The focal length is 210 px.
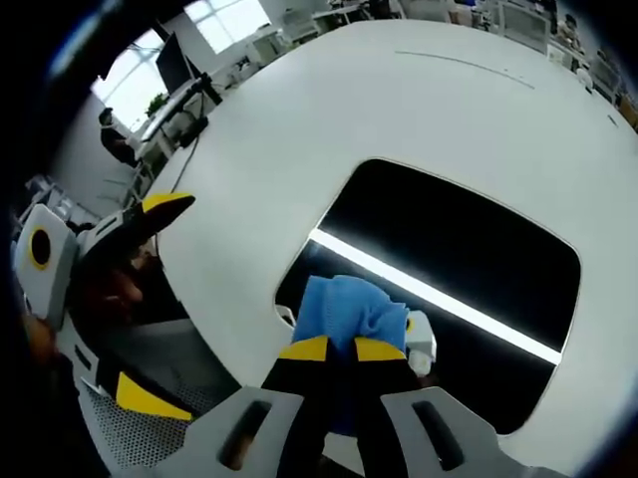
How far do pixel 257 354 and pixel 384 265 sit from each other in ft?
0.415

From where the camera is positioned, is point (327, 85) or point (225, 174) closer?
point (225, 174)

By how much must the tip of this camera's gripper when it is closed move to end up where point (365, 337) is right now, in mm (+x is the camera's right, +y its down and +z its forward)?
(8, -5, -26)

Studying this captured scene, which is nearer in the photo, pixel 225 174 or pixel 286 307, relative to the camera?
pixel 286 307

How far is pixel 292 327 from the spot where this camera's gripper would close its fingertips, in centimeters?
4.4

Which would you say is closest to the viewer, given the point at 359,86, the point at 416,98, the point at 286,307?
the point at 286,307

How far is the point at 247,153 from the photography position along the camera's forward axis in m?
0.266

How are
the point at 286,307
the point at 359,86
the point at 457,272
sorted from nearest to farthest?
1. the point at 457,272
2. the point at 286,307
3. the point at 359,86

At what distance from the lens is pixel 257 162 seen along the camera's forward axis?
9.73 inches

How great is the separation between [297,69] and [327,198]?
437 mm

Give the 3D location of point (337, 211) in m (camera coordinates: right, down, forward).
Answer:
(0.007, -0.025, 0.172)

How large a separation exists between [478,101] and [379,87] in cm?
14.6

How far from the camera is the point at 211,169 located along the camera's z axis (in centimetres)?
29.0

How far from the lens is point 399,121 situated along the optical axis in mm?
199

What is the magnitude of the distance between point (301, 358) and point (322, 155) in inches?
7.66

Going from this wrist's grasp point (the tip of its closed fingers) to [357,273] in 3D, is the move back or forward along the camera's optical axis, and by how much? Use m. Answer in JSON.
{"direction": "forward", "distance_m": 0.019}

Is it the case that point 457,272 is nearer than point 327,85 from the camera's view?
Yes

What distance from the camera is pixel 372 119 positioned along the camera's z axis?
0.702 feet

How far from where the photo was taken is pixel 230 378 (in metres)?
0.150

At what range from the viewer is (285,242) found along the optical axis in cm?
18.4

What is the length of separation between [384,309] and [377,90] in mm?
289

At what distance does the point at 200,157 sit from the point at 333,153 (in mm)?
294

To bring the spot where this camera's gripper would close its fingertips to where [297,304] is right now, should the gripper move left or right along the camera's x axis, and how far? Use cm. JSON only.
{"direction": "left", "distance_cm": 3.5}

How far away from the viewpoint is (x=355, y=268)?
149 millimetres

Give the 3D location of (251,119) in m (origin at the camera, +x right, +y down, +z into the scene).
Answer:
(-0.142, -0.225, 0.318)

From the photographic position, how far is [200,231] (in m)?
0.236

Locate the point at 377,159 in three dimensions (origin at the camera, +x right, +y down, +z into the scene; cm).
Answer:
(4.4, -7.5, 18.0)
